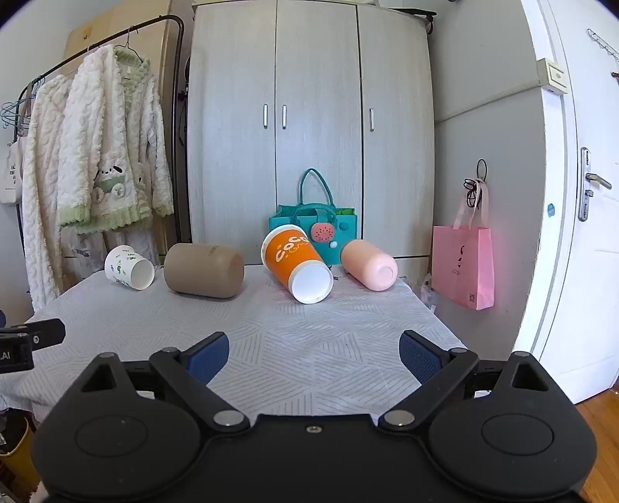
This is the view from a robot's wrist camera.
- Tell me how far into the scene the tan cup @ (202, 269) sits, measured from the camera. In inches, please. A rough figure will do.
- Estimated at 15in.
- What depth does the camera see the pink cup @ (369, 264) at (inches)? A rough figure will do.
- Roughly 16in from the viewpoint.
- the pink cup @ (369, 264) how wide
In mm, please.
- Somewhere near 59mm.
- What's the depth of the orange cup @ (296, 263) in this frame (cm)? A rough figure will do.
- Close to 38cm.
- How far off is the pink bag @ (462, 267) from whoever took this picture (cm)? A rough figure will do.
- The camera is 89cm from the pink bag @ (462, 267).
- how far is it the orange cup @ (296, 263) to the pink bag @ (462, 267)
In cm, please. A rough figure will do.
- Best guess: 74cm.
